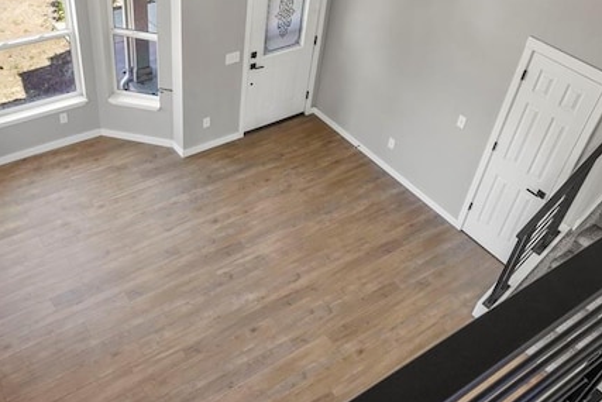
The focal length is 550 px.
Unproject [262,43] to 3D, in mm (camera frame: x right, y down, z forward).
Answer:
(-423, -1751, 5988)

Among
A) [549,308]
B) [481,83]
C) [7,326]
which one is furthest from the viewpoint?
[481,83]

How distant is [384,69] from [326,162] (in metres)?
1.21

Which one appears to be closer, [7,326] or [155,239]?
[7,326]

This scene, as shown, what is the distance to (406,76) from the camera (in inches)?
223

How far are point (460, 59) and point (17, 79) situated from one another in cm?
438

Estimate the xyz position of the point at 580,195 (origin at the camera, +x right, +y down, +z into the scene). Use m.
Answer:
(2.18, -0.06, 4.58)

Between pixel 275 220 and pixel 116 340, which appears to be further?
pixel 275 220

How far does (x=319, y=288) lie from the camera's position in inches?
195

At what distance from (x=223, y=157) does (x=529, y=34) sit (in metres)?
3.27

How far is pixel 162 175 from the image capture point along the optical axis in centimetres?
581

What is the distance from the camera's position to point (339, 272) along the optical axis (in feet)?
16.8

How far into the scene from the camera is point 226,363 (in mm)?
4272

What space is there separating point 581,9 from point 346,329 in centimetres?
301

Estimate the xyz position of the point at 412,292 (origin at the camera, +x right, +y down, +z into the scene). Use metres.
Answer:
(0.97, 0.80, 5.05)

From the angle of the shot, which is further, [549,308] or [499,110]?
[499,110]

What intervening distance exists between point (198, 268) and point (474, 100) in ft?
9.60

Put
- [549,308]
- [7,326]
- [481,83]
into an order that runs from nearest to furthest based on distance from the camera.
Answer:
[549,308] → [7,326] → [481,83]

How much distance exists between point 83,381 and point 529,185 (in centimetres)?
396

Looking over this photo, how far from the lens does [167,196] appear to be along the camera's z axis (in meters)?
5.57

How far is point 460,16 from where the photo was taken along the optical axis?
4.99 meters

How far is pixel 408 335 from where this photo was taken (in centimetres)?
471

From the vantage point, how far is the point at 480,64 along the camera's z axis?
16.3 feet
